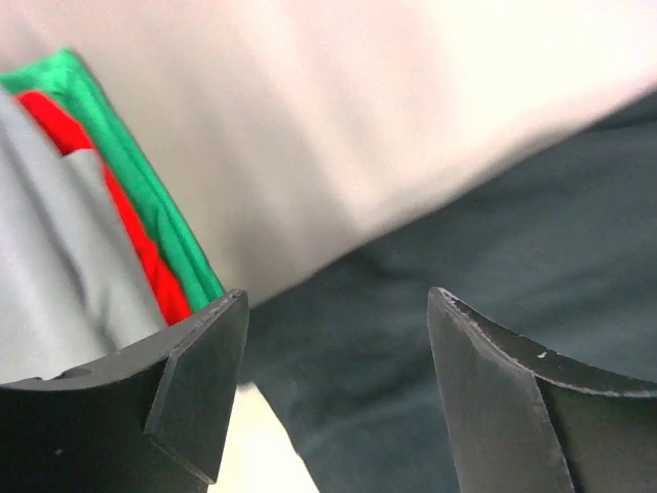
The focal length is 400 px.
Looking at this frame, how far are the fingertips from the black cloth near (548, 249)?
[a] 1.8 cm
[b] 6.0 cm
[c] 10.8 cm
[d] 3.3 cm
c
